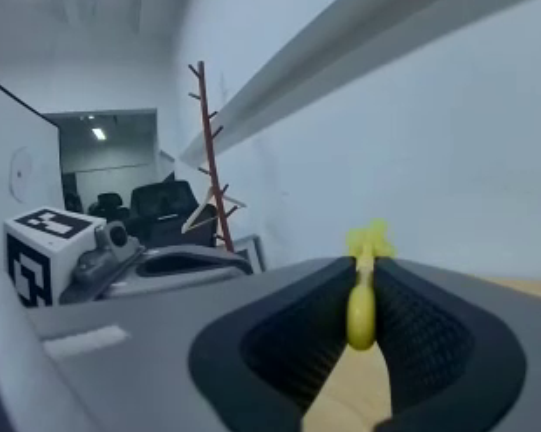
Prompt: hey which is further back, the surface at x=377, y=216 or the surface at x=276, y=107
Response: The surface at x=276, y=107.

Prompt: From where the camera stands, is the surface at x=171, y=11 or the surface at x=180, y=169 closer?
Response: The surface at x=171, y=11.

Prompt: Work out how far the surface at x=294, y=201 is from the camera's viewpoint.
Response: ~1.20 m.

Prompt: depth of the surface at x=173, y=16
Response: ~2.63 m.

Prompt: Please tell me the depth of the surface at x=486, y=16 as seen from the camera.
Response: ~0.29 m.

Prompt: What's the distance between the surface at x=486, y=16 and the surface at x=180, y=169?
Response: ~3.55 m.

